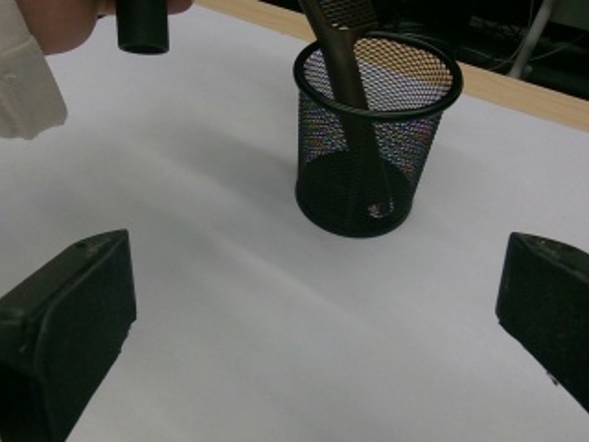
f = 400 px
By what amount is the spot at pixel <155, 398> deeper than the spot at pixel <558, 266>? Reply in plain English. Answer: Depth difference is 12.2 cm.
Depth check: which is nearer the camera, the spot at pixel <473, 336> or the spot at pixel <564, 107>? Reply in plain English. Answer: Closer: the spot at pixel <473, 336>
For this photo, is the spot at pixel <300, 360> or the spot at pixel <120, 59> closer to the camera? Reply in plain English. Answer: The spot at pixel <300, 360> is the nearer one.
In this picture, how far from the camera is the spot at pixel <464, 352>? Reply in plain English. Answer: Its depth is about 21.6 cm.
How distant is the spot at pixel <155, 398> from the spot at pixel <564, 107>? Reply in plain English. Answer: I'd say 44.6 cm.
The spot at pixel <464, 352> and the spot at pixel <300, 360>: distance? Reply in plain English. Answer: Just about 8.7 cm.
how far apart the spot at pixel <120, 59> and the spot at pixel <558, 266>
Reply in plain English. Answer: Looks like 44.5 cm.
